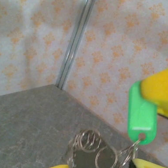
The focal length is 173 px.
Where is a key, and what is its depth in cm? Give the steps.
Position in the image: (142, 108)
Edges: (127, 113), (156, 113)
Span in the image = 156 − 127 = 29 px
Physical span ≈ 2.2 cm
Distance = focal length × physical span ÷ span in the image = 173 × 2.2 ÷ 29 = 13.1 cm
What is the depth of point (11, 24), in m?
0.511
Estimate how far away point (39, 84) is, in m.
0.767
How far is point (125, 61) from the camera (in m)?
0.686
